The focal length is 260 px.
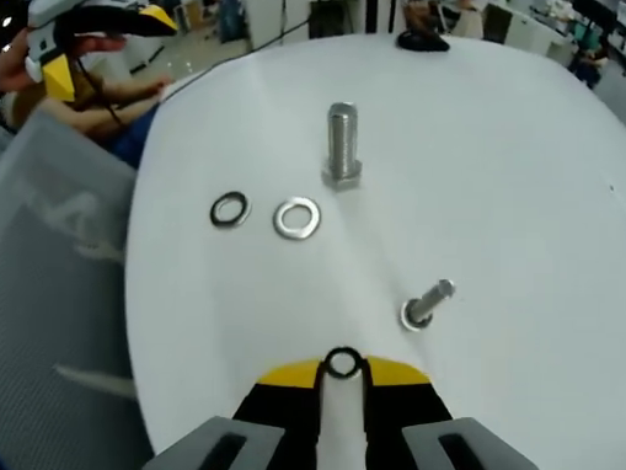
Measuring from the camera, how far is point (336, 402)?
0.13m

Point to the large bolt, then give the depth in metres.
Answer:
(342, 145), 0.169 metres

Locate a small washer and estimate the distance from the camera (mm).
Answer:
(344,363), 125 mm

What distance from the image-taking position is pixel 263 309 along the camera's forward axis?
16.1cm

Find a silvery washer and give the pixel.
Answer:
[297,217]

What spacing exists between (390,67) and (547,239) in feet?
1.00

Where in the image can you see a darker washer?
(229, 208)

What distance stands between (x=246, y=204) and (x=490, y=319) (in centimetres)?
19.9

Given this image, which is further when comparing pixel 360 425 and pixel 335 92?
pixel 335 92

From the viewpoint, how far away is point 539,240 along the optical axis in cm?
15.8

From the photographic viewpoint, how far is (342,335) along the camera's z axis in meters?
0.15

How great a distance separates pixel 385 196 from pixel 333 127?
6.9 cm

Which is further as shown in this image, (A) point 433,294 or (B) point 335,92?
(B) point 335,92

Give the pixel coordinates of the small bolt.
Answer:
(427, 302)

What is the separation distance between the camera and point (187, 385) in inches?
5.49

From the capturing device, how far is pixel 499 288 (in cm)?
14.6

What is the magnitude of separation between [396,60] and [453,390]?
1.379 feet

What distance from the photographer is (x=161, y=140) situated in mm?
278

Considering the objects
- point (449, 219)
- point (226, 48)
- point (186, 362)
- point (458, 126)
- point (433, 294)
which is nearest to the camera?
point (433, 294)

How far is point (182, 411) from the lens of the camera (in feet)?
0.43

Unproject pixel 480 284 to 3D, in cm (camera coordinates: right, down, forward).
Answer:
(11.4, 3.3, 15.0)

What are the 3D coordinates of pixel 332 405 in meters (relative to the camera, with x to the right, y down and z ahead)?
(0.010, 0.098, 0.127)
